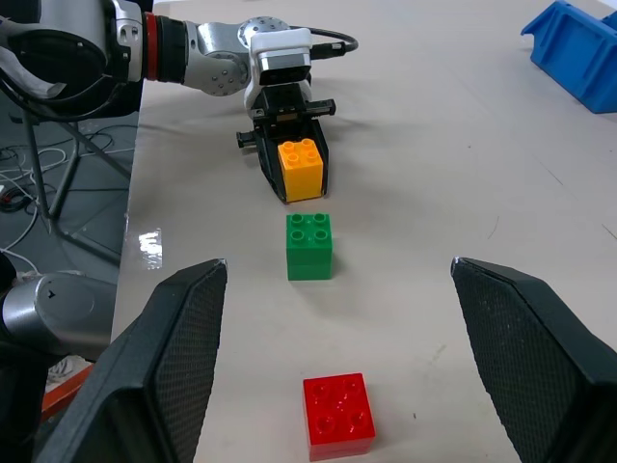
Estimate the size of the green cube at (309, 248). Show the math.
Actual size ≈ 4.2 cm
Edge pixels: (309, 215), (309, 279)
Size in pixels = 279 − 215 = 64 px
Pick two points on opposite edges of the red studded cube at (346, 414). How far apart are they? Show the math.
Actual size ≈ 2.9 cm
Edge pixels: (306, 420), (370, 412)
Size in pixels = √((370 − 306)² + (420 − 412)²) = 64 px
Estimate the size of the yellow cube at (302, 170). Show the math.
Actual size ≈ 4.4 cm
Edge pixels: (297, 142), (307, 197)
Size in pixels = √((307 − 297)² + (197 − 142)²) = 56 px
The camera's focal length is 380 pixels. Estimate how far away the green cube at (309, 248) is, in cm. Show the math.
Distance = focal length × actual size ÷ size in pixels = 380 × 4.2 ÷ 64 = 24.9 cm
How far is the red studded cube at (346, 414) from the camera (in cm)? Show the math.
Distance = focal length × actual size ÷ size in pixels = 380 × 2.9 ÷ 64 = 17.2 cm
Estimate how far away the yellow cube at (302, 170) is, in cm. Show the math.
Distance = focal length × actual size ÷ size in pixels = 380 × 4.4 ÷ 56 = 29.9 cm
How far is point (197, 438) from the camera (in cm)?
7.4
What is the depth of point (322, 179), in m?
0.300
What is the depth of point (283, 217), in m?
0.292
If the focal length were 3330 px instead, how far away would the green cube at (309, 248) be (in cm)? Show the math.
Distance = focal length × actual size ÷ size in pixels = 3330 × 4.2 ÷ 64 = 218.5 cm
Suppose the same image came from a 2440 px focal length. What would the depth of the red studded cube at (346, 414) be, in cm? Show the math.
Distance = focal length × actual size ÷ size in pixels = 2440 × 2.9 ÷ 64 = 110.6 cm
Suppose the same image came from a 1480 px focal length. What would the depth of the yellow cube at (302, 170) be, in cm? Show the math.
Distance = focal length × actual size ÷ size in pixels = 1480 × 4.4 ÷ 56 = 116.3 cm
